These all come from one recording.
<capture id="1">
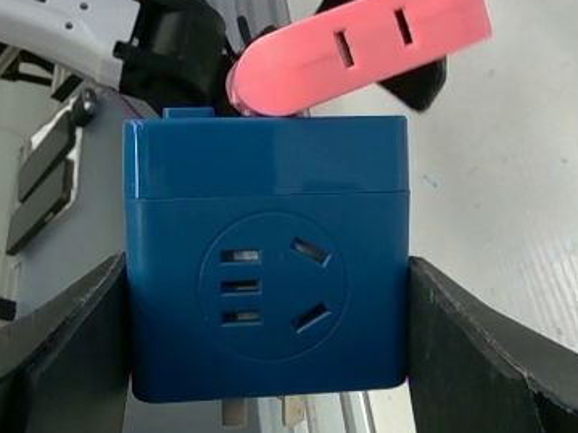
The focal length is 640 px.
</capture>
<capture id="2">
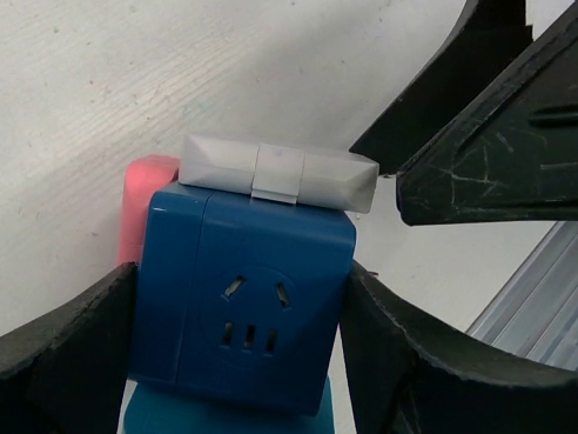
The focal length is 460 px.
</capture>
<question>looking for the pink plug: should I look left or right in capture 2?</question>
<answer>Left.</answer>
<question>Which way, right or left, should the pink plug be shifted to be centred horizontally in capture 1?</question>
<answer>Left.</answer>
